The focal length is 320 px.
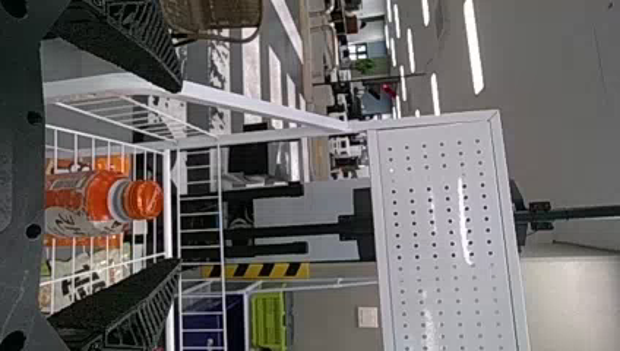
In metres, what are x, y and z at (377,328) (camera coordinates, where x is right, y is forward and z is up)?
(0.427, 1.986, -0.972)

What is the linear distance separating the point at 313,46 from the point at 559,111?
20.015 ft

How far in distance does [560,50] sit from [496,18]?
127.4 cm

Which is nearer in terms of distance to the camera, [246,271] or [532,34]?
[246,271]

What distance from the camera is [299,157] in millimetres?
5886

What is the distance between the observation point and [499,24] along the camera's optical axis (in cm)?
329.5

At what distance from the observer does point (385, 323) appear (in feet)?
1.49

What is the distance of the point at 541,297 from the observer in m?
1.84

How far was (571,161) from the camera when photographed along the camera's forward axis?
2.28 m

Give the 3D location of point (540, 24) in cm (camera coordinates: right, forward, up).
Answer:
(190.0, 258.7, 124.0)

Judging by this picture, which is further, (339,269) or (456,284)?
(339,269)

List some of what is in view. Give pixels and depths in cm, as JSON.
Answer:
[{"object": "orange-capped bottle", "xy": [88, 201], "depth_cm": 28.0}]

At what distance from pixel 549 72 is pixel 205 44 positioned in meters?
2.81

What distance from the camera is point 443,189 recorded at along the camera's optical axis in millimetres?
457

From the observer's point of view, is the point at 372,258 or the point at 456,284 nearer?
the point at 456,284

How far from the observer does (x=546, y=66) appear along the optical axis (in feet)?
8.32

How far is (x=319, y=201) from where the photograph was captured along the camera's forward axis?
2.19 metres

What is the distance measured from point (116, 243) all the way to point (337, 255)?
5.313ft
